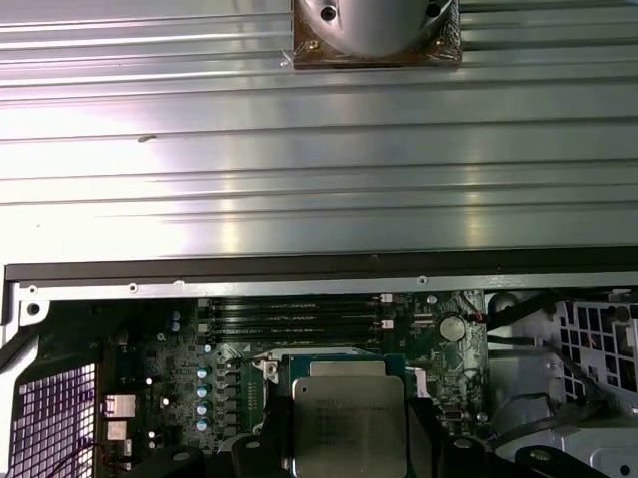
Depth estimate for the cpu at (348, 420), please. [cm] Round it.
Roughly 14cm

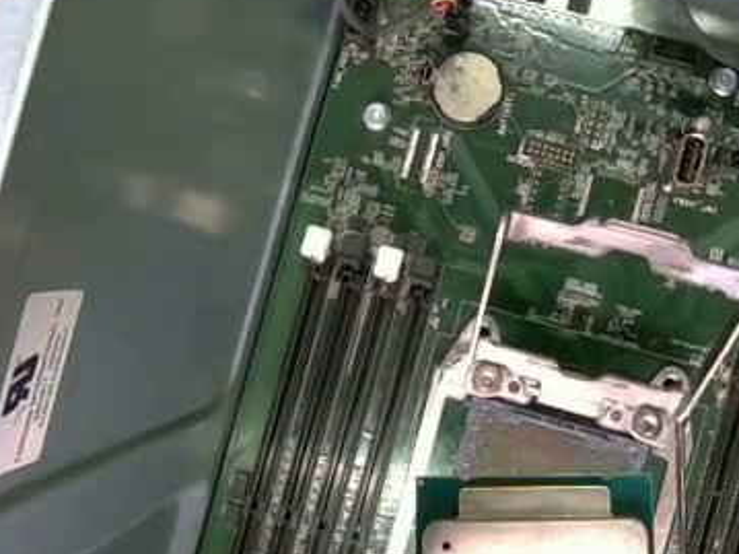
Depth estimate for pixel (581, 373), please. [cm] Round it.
Roughly 23cm

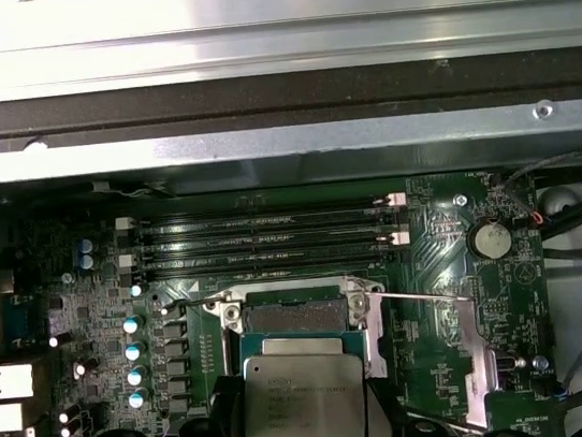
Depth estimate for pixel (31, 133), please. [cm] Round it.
Roughly 9cm

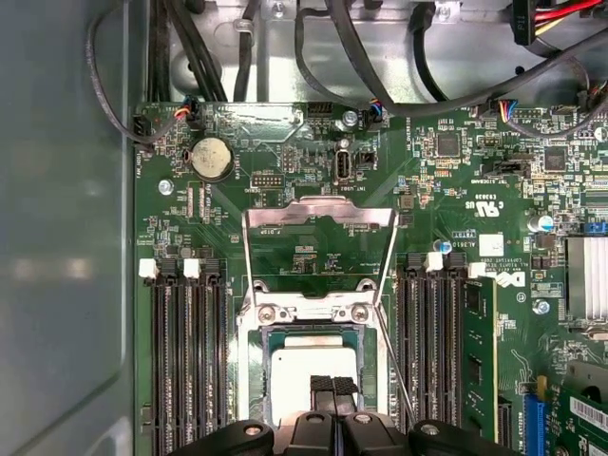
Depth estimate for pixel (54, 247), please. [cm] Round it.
Roughly 13cm

